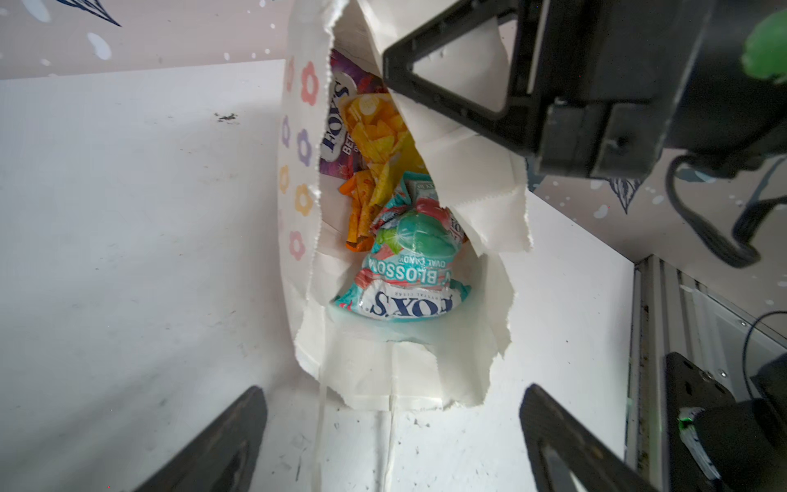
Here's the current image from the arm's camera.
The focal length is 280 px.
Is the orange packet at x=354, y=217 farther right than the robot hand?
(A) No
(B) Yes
A
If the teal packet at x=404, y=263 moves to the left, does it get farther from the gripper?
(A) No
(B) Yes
A
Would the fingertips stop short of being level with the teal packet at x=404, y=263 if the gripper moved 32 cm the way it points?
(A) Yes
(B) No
B
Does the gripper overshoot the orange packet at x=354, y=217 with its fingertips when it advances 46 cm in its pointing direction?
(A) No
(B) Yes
B
